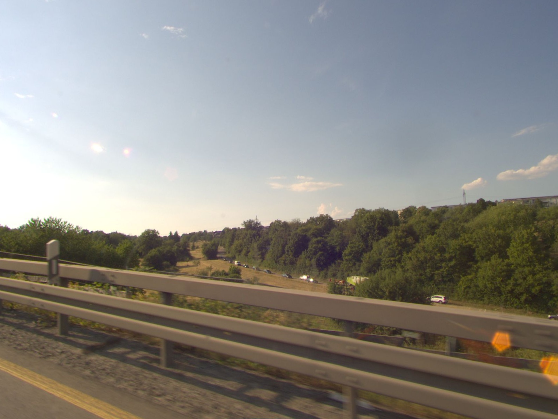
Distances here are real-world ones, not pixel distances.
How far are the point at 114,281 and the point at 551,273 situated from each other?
8262 centimetres

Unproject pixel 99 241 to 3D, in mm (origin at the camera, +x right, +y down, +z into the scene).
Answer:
(-32451, 5487, 59747)

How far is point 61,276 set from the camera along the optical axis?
440 centimetres

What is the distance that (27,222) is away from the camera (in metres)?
53.3

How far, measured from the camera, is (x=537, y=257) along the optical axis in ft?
247

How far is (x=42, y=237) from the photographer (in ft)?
168

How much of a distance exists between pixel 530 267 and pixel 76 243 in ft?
287

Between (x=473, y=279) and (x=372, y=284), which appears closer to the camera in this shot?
(x=372, y=284)

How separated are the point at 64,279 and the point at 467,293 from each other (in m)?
91.9

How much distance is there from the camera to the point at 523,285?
237 feet

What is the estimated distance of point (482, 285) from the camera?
77.5 metres

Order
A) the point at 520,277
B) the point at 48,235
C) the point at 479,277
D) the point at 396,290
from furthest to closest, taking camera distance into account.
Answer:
the point at 479,277 > the point at 520,277 > the point at 48,235 > the point at 396,290

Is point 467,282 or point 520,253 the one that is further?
point 467,282

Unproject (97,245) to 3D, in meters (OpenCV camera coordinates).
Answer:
(-32.63, 6.24, 59.21)

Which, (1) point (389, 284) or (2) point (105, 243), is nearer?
(1) point (389, 284)

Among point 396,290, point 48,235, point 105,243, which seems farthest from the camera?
point 105,243

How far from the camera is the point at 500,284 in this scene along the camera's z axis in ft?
250

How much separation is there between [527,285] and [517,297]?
148 inches

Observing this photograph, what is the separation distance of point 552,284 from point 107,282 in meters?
83.5

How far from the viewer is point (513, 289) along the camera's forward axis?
73352 mm

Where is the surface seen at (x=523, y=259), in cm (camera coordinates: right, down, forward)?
(5161, 1012, 7581)

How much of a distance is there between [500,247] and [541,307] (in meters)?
15.7

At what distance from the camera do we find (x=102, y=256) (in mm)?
55472
